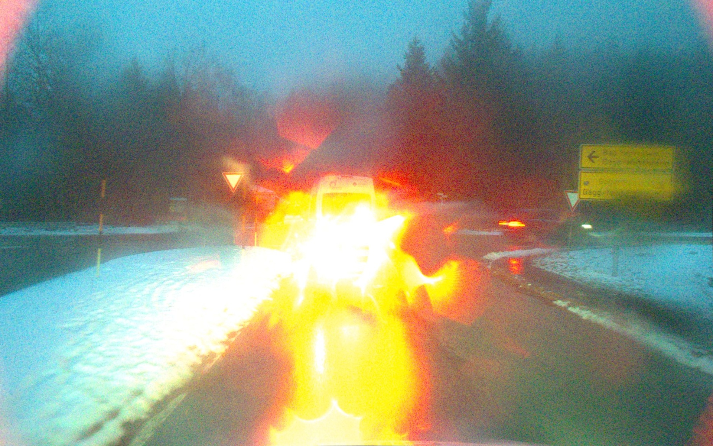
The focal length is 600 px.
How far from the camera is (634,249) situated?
26658 mm

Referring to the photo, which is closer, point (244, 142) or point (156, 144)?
point (244, 142)

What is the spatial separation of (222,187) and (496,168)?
39.6 m

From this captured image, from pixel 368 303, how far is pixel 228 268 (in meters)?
4.67

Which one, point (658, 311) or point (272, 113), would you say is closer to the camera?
point (658, 311)

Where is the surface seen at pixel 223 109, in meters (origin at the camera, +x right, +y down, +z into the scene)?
(-5.31, -3.98, 22.87)

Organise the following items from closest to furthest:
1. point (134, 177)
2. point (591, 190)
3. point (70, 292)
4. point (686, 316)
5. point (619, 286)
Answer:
point (686, 316)
point (70, 292)
point (619, 286)
point (591, 190)
point (134, 177)

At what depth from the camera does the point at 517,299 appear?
1146 cm

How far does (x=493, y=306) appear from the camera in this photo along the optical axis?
34.6 ft

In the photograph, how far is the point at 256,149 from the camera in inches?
919

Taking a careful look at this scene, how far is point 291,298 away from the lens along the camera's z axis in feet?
36.5

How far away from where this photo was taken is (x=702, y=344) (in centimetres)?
686

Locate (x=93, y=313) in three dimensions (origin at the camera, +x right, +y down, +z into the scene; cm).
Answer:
(-348, 116, 775)

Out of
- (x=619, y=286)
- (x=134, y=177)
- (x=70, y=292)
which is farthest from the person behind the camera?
(x=134, y=177)

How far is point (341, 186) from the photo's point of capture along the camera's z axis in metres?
19.0

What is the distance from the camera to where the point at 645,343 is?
24.8 ft

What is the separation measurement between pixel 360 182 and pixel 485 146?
135ft

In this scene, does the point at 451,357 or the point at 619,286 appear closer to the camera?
the point at 451,357

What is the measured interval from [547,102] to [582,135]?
1178mm

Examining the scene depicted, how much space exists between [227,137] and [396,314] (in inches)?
604

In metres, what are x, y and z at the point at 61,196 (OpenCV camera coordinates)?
(-20.07, -1.47, 40.04)

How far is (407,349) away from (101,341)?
338 centimetres

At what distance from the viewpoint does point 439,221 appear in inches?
1854
